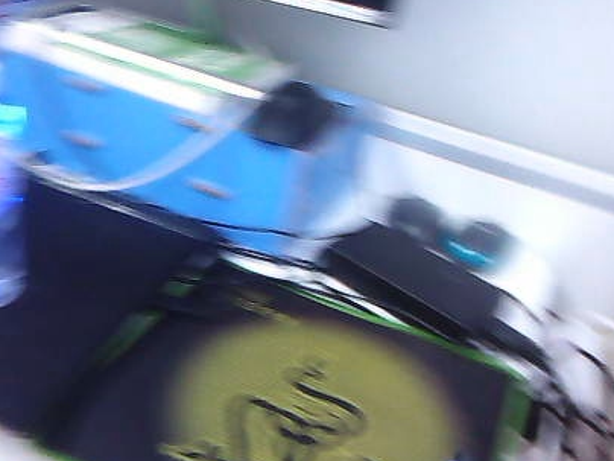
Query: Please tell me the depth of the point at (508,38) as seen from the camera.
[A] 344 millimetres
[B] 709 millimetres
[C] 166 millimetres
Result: B
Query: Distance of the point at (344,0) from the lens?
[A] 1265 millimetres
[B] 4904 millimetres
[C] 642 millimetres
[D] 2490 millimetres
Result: C
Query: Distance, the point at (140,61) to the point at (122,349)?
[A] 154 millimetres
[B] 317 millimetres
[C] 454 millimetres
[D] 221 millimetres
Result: B
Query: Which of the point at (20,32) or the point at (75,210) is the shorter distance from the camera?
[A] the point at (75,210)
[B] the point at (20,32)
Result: A
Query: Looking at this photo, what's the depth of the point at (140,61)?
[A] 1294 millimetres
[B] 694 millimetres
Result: B
